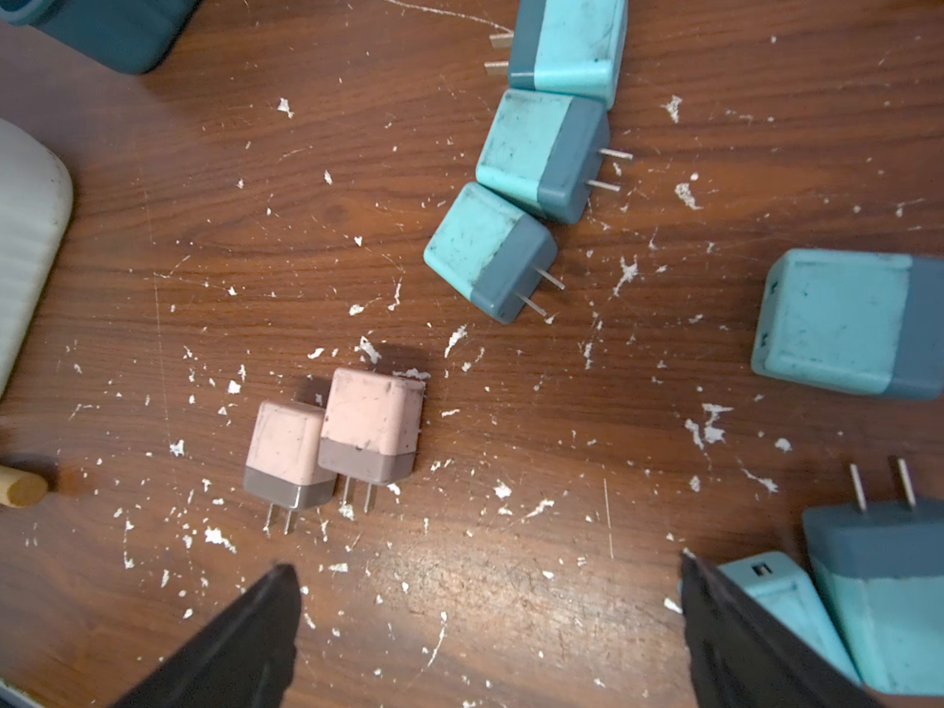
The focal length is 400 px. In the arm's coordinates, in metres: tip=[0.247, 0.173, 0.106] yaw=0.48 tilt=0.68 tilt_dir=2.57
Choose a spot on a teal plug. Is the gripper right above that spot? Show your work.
Teal plug: pixel (492, 251)
Going straight down, the gripper lands at: (552, 505)
Gap right in the picture ~ -0.017 m
Gap up in the picture ~ 0.101 m
Picture right, in the arm's axes = (cos(yaw), sin(yaw)) = (cos(0.48), sin(0.48)) = (0.887, 0.462)
Picture up, in the arm's axes = (-sin(yaw), cos(yaw)) = (-0.462, 0.887)
Move = gap right * picture right + gap up * picture up = -0.017 * (0.887, 0.462) + 0.101 * (-0.462, 0.887) = (-0.062, 0.082) m
Goal = tip + move = (0.247, 0.173) + (-0.062, 0.082) = (0.185, 0.255) m
Length of the move = sqrt((-0.062)**2 + 0.082**2) = 0.103 m
Lined up (within 0.02 m)? 0.103 >= 0.02, so no
